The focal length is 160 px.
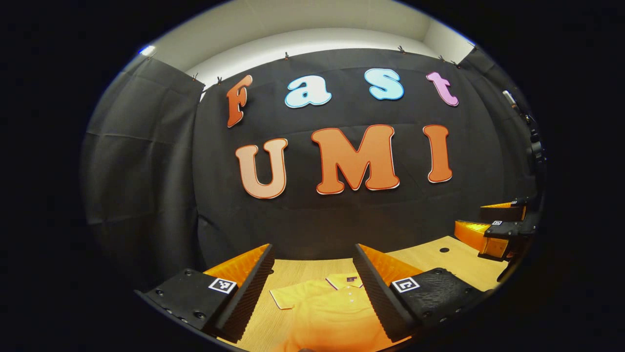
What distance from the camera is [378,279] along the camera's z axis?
0.078 metres

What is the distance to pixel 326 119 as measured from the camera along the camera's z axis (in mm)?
702

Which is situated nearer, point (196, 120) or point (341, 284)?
point (341, 284)

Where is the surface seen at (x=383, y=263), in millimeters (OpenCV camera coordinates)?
(59, 80, 102)

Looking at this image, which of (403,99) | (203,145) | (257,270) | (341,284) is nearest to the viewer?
(257,270)

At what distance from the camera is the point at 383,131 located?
632mm

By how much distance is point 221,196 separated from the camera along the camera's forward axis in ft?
2.574

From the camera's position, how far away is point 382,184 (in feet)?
2.112

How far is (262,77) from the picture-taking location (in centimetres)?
79.6

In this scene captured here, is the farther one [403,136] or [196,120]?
[196,120]

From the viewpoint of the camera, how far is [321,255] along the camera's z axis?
2.361ft

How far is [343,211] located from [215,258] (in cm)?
79.0

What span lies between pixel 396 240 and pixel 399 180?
33.6 centimetres

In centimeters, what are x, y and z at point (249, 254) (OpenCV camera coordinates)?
(-5.8, 8.0, 12.0)

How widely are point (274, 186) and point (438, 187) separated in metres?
0.808

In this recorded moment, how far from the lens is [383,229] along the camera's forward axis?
0.654 meters

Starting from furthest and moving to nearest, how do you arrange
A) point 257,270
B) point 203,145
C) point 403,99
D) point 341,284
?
point 203,145 → point 403,99 → point 341,284 → point 257,270

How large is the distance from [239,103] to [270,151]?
19.65 inches

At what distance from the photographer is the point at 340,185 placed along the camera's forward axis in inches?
27.15

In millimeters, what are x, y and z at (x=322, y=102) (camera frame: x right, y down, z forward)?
(53, -439, 707)

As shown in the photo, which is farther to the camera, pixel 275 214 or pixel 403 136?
pixel 275 214

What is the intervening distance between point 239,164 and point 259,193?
0.732 feet

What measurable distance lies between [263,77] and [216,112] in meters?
0.425
